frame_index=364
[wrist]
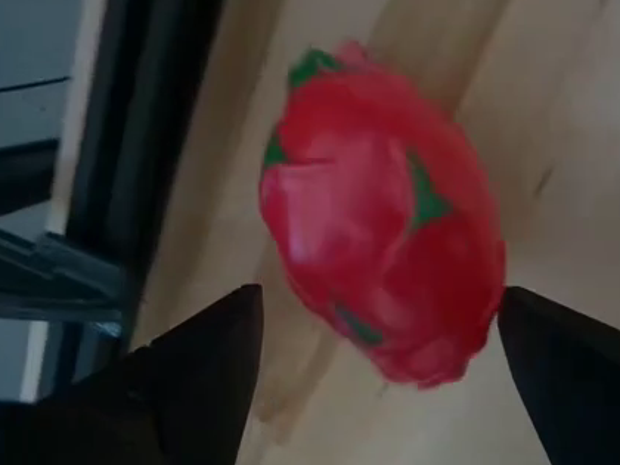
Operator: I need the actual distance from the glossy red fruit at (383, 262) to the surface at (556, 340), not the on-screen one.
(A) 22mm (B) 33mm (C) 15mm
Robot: B
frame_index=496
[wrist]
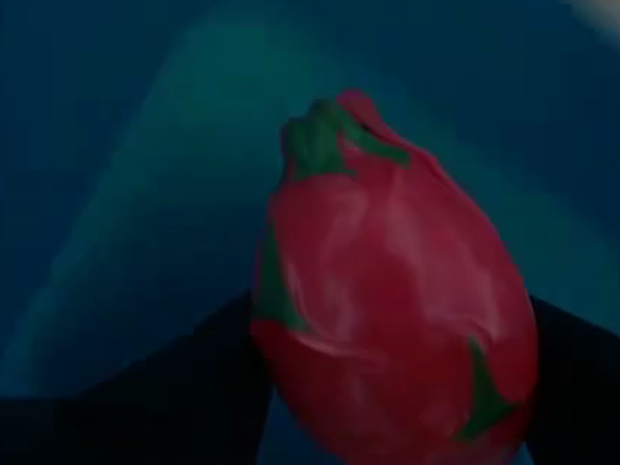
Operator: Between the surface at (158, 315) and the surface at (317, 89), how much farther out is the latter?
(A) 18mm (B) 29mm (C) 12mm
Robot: B
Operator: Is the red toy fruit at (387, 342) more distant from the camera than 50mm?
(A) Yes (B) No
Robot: A
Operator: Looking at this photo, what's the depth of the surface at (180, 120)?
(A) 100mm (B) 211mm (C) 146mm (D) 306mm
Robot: C
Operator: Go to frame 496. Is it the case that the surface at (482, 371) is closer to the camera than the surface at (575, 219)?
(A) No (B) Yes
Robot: B
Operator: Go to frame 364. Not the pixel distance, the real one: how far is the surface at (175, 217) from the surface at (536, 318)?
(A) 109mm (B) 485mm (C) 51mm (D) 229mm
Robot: A
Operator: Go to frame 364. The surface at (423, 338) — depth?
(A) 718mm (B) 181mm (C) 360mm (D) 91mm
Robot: D
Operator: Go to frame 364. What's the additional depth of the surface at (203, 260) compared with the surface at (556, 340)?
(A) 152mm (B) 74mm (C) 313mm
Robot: B
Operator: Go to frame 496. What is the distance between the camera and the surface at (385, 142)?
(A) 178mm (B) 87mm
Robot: B
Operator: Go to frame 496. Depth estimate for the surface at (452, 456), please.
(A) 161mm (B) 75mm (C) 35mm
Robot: B
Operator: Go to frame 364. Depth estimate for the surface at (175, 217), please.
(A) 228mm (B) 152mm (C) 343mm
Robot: B
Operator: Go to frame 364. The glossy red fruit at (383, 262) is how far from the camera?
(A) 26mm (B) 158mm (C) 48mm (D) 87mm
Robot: D
